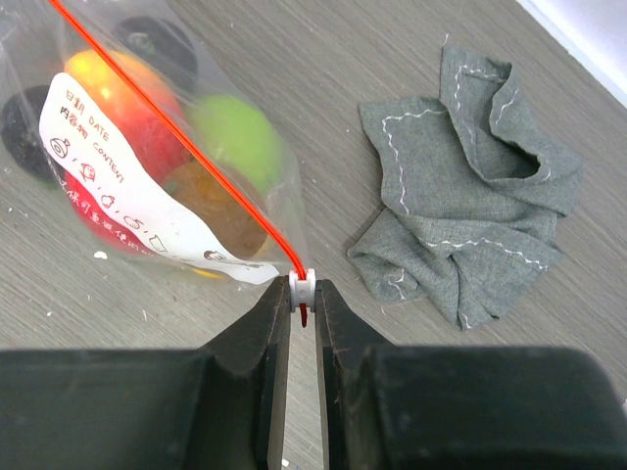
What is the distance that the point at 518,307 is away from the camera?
407mm

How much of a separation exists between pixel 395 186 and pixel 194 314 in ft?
0.726

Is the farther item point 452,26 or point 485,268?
point 452,26

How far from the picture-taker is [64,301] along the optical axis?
32.6cm

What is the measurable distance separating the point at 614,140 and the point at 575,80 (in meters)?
0.085

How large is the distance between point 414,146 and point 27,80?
36.4 centimetres

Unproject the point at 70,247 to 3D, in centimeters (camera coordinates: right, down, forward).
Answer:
(-20.6, 0.7, 33.1)

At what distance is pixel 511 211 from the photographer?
37.7 centimetres

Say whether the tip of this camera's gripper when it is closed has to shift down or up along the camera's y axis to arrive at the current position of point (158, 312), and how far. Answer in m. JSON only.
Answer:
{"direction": "down", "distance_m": 0.047}

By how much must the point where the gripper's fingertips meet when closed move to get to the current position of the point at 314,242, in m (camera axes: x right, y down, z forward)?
(0.009, -0.015, 0.223)

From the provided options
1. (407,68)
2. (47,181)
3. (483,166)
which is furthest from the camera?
(407,68)

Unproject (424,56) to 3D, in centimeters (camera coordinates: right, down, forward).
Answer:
(12.7, -19.9, 41.6)

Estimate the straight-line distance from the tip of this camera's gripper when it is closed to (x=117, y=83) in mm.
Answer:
132

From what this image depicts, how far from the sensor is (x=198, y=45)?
14.56 inches

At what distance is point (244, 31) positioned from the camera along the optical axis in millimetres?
380

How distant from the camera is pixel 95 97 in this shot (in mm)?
178

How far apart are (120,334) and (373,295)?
0.230 metres

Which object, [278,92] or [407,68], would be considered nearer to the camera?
[278,92]

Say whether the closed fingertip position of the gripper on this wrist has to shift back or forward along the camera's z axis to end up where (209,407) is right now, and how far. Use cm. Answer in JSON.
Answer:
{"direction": "back", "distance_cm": 10.9}

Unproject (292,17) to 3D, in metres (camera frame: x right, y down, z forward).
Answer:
(-0.016, -0.228, 0.392)

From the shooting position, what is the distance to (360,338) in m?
0.086

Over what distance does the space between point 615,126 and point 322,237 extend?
38.6cm

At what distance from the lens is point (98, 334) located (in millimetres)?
328

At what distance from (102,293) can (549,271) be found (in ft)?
1.480

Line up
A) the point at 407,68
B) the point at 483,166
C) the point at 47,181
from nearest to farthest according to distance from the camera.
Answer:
the point at 47,181, the point at 483,166, the point at 407,68

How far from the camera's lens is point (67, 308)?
0.325 m
